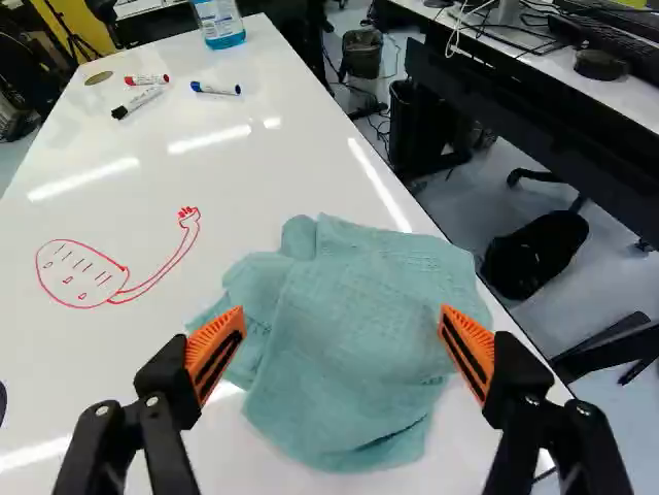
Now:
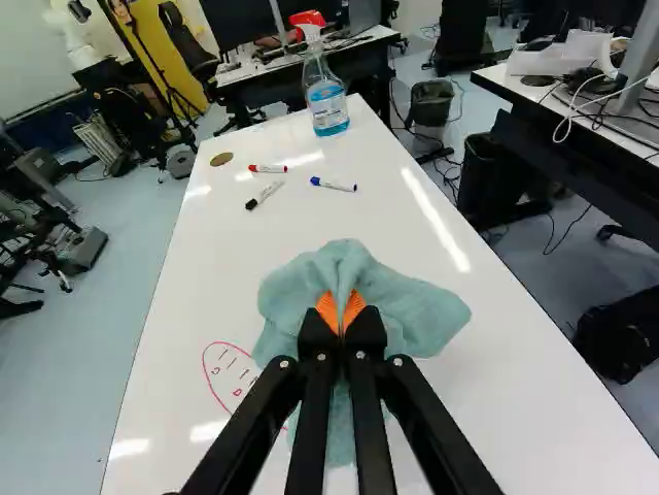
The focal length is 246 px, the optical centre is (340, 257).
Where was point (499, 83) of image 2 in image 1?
[407, 6]
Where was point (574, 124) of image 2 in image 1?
[460, 35]
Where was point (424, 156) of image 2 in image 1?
[359, 110]
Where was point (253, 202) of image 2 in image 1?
[122, 110]
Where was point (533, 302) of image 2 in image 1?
[389, 172]
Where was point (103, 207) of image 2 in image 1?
out of view
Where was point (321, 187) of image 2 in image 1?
[203, 93]
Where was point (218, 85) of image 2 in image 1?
[118, 18]
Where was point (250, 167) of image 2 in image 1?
[127, 80]
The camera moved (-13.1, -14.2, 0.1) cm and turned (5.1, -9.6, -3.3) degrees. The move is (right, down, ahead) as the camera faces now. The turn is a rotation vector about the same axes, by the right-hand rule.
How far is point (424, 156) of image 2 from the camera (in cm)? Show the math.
Same point in image 1: (359, 110)
Lens distortion: small
With the camera's turn undone = (359, 110) rotated by (-5.1, 9.6, 3.3) degrees = (407, 137)
Shift in y = 137 − 156 = -19 px
Pixels from centre = 137 − 257 = -120 px
Depth = (focal length × move down − pixels from centre × move ahead) / shift = (246 × (-14.2) − (-120) × 0.1) / (-19) = (-3493.2 − (-12)) / (-19) = -3481.2 / (-19) = 183.2 cm
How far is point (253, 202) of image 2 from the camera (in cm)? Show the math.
Same point in image 1: (122, 110)
Lens distortion: too large to triangulate
Depth ≈ 56.4 cm
